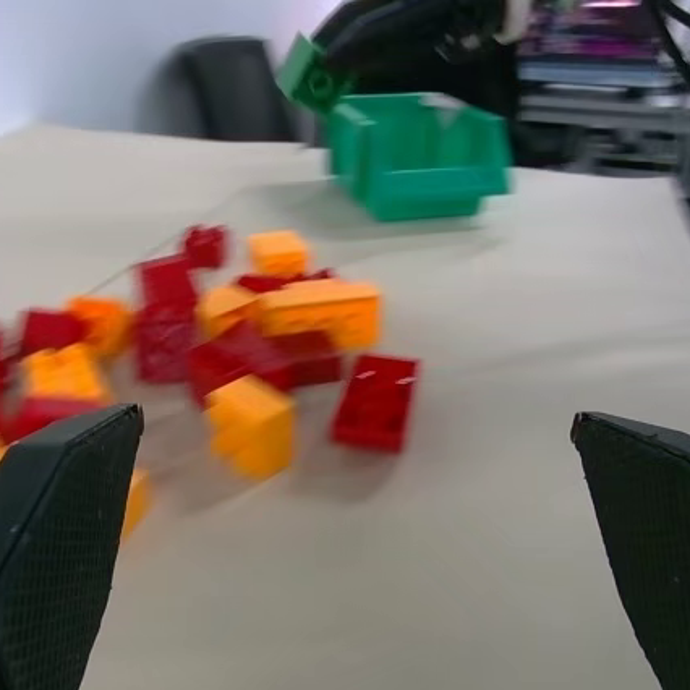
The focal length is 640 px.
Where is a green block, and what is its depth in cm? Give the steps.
Pixel: (308, 85)
Endpoints: (286, 56), (334, 102)
Size in the image = sqrt((334 - 286)^2 + (102 - 56)^2) = 66 px
Actual size ≈ 3.6 cm
Depth = focal length * actual size / size in the image = 640 * 3.6 / 66 = 34.9 cm
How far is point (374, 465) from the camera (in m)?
0.269
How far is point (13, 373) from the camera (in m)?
0.305
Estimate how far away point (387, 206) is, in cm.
52.6
